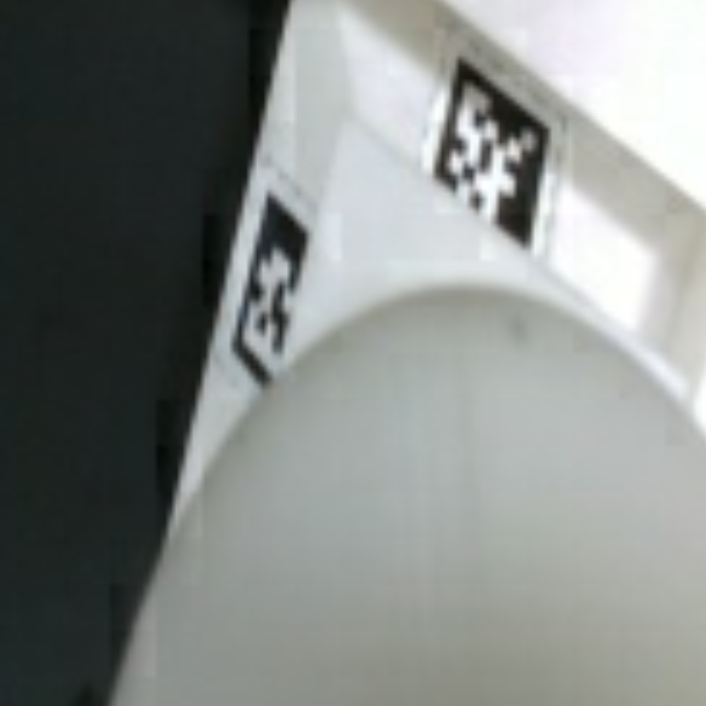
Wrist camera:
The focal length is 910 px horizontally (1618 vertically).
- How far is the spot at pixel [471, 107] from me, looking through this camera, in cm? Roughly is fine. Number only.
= 18
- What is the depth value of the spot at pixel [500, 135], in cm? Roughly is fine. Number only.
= 18
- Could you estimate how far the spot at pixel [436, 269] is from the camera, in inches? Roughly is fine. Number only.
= 5
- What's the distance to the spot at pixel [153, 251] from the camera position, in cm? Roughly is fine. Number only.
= 20
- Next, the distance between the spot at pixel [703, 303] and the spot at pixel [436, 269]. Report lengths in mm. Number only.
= 66
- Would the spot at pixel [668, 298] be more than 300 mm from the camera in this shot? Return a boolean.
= False
